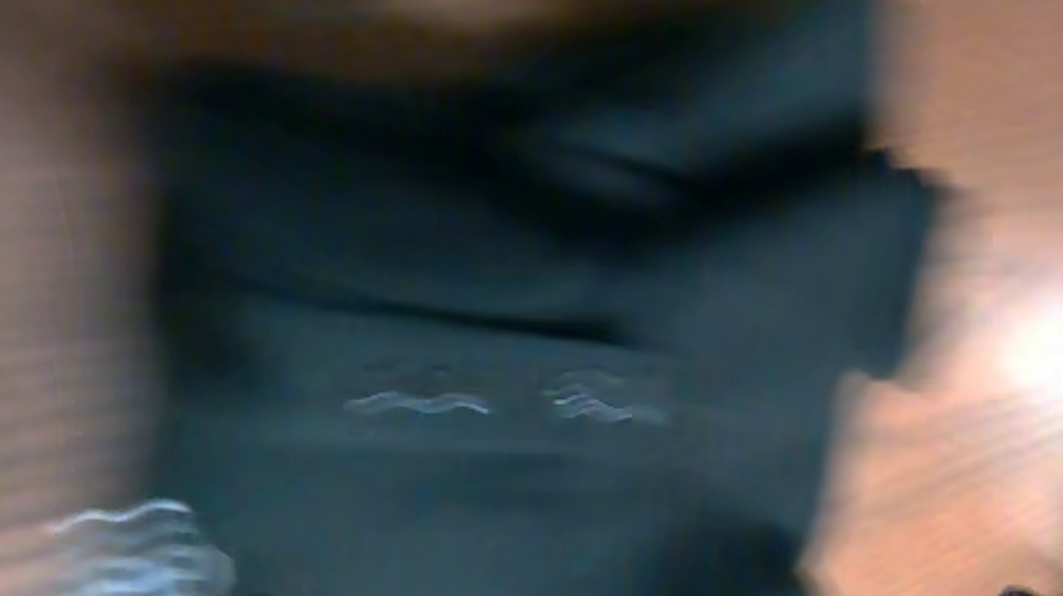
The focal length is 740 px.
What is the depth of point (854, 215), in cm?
23.8
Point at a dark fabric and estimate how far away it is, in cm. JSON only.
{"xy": [533, 285], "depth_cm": 20.2}
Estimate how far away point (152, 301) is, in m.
0.17
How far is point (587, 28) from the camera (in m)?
0.19
